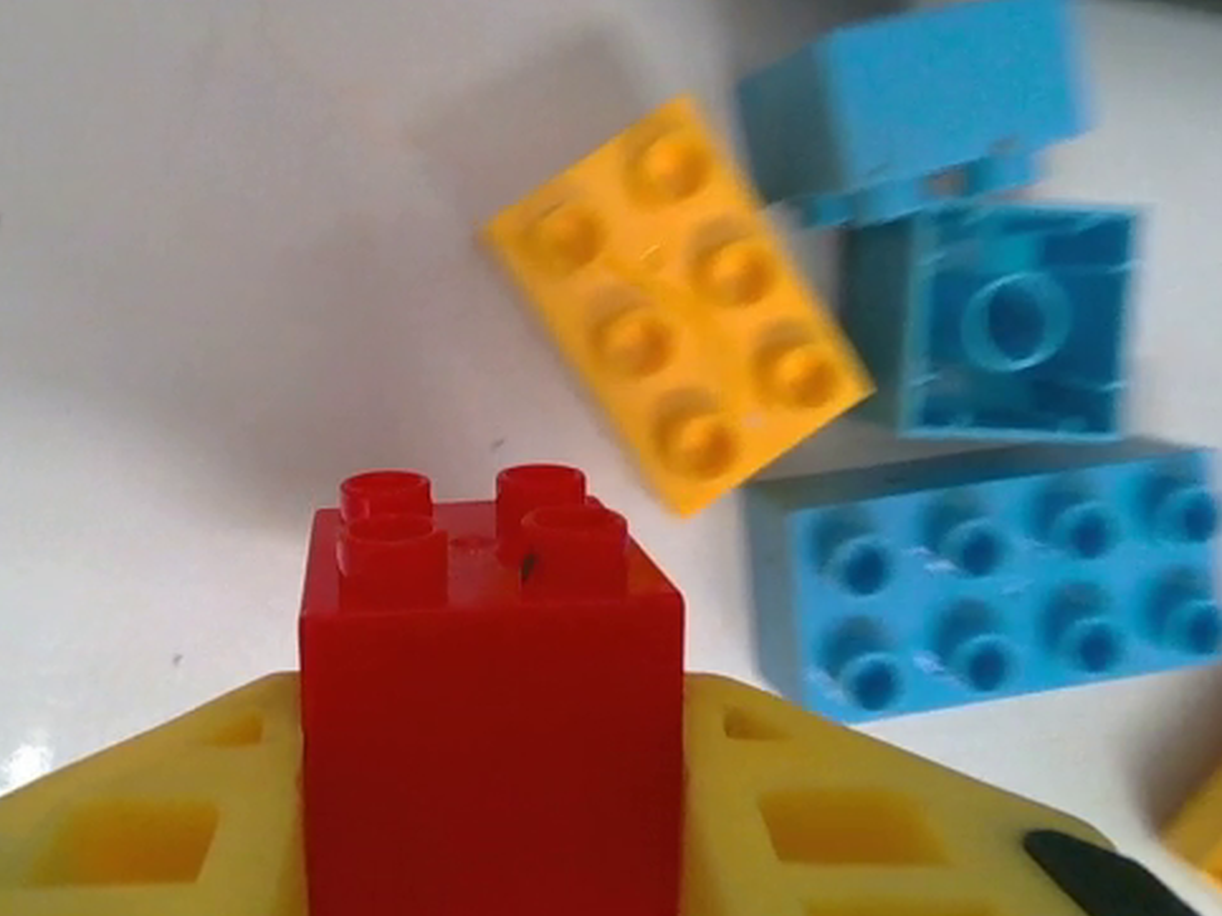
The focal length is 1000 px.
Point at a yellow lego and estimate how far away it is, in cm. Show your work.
Location: (661, 279)
Edge pixels: (585, 161), (775, 453)
Apparent size = √((775 − 585)² + (453 − 161)²) = 348 px
True size ≈ 4.6 cm
Depth = focal length × true size ÷ apparent size = 1000 × 4.6 ÷ 348 = 13.2 cm
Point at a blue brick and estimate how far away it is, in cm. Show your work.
Location: (975, 575)
Edge pixels: (754, 609), (1220, 543)
Apparent size = √((1220 − 754)² + (609 − 543)²) = 471 px
True size ≈ 6.6 cm
Depth = focal length × true size ÷ apparent size = 1000 × 6.6 ÷ 471 = 14.0 cm
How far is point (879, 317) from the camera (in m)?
0.137
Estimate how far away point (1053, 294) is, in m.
0.134
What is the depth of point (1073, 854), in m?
0.061
